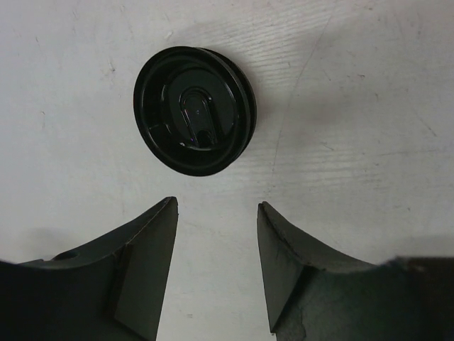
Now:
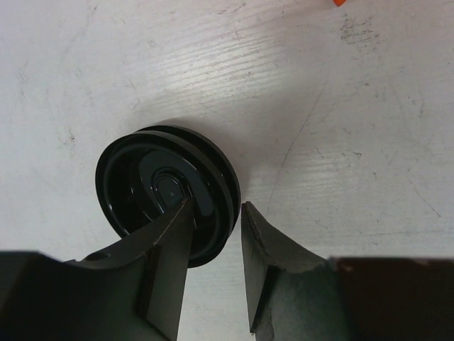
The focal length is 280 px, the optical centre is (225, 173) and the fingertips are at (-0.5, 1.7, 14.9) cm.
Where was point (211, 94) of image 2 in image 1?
[235, 23]
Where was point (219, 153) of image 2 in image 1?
[243, 74]
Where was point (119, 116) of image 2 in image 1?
[154, 46]
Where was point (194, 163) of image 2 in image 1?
[224, 76]
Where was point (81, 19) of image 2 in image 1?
out of view
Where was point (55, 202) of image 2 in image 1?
[94, 132]
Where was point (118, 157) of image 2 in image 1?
[156, 70]
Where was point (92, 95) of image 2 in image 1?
[133, 29]
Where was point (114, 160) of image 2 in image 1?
[151, 74]
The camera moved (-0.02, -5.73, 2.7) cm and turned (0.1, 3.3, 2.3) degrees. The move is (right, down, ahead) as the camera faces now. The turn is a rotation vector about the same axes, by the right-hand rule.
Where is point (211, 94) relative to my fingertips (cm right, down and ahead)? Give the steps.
Match in image 1: (235, 23)
Lens distortion: small
Without the rotation = (235, 23) rotated by (-0.1, -3.3, -2.3) degrees = (213, 24)
Disparity in y = 24 − 94 = -70 px
Pixels from centre = 24 − 173 = -149 px
Depth = (focal length × move down − pixels from centre × move ahead) ÷ disparity = (280 × (-5.73) − (-149) × 2.7) ÷ (-70) = (-1604.4 − (-402.3)) ÷ (-70) = -1202.1 ÷ (-70) = 17.2 cm
Right of the camera = (x − centre x) × depth ÷ focal length = (211 − 225) × 17.2 ÷ 280 = -0.9 cm
Down from the camera = (y − centre y) × depth ÷ focal length = (94 − 173) × 17.2 ÷ 280 = -4.9 cm
From the fingertips = (right, down, depth) − fingertips = (-0.9, -4.9, 17.2) − (-0.5, 1.7, 14.9) = (-0.4, -6.6, 2.3) cm
Would closing now pinch that exact spot? no
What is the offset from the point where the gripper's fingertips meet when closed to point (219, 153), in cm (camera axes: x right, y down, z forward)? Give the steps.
Match in image 1: (243, 74)
Lens distortion: small
Without the rotation = (243, 74) rotated by (-0.1, -3.3, -2.3) degrees = (223, 74)
Disparity in y = 74 − 153 = -79 px
Pixels from centre = 74 − 173 = -99 px
Depth = (focal length × move down − pixels from centre × move ahead) ÷ disparity = (280 × (-5.73) − (-99) × 2.7) ÷ (-79) = (-1604.4 − (-267.3)) ÷ (-79) = -1337.1 ÷ (-79) = 16.9 cm
Right of the camera = (x − centre x) × depth ÷ focal length = (219 − 225) × 16.9 ÷ 280 = -0.4 cm
Down from the camera = (y − centre y) × depth ÷ focal length = (153 − 173) × 16.9 ÷ 280 = -1.2 cm
From the fingertips = (right, down, depth) − fingertips = (-0.4, -1.2, 16.9) − (-0.5, 1.7, 14.9) = (0.1, -2.9, 2.0) cm
Would closing now pinch that exact spot? no
